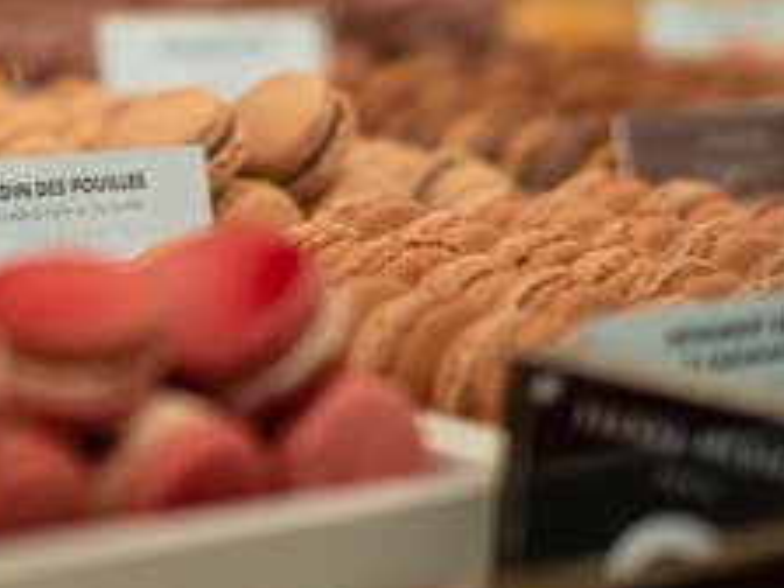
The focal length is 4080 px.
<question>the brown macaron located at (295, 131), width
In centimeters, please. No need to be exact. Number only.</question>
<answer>4</answer>
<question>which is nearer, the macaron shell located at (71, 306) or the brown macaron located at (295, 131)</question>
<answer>macaron shell</answer>
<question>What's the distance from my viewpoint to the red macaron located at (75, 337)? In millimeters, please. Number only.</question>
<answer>859</answer>
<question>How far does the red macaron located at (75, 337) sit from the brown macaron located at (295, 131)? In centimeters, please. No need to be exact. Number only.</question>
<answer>38</answer>
